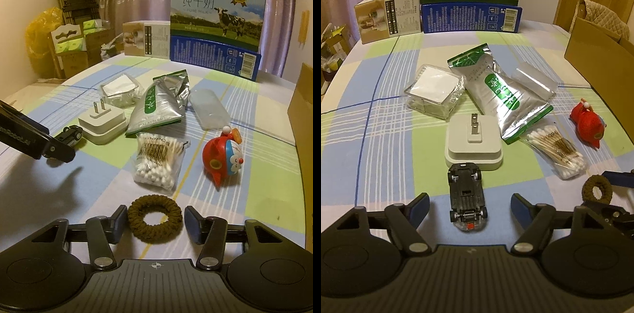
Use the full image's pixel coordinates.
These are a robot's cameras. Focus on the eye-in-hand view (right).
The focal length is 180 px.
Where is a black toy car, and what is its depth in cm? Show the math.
Location: (468, 197)
Edges: (449, 198), (484, 196)
Apparent size = √((484 − 449)² + (198 − 196)²) = 35 px
True size ≈ 3.1 cm
Distance from the camera = focal length × true size / apparent size = 180 × 3.1 / 35 = 15.9 cm
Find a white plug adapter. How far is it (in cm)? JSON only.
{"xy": [474, 142], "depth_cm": 18.6}
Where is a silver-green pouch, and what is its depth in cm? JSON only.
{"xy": [500, 96], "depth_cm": 23.0}
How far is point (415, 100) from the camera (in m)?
0.235
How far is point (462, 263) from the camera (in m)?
0.053
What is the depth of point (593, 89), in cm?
32.3
